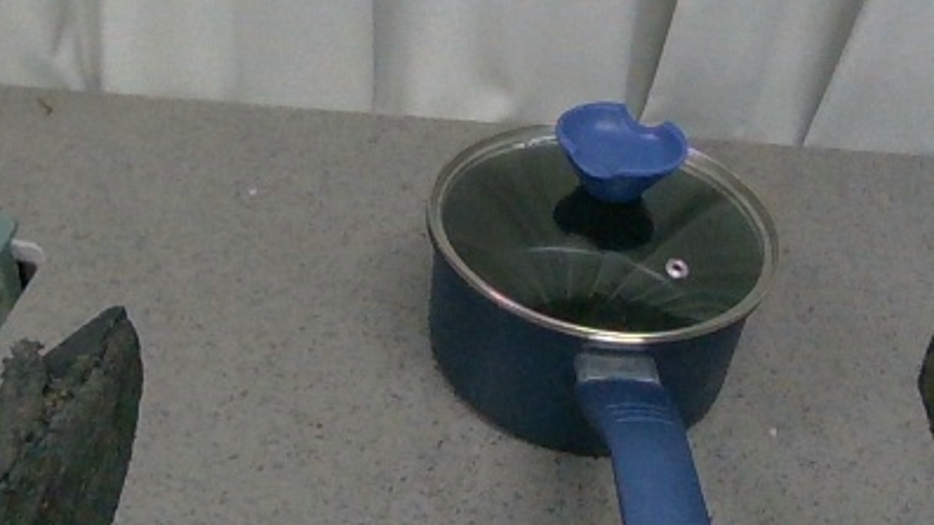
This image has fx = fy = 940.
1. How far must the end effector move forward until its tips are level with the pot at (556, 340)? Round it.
Approximately 24cm.
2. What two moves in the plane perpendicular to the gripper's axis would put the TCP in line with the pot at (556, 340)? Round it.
Shift 4cm right and 20cm down.
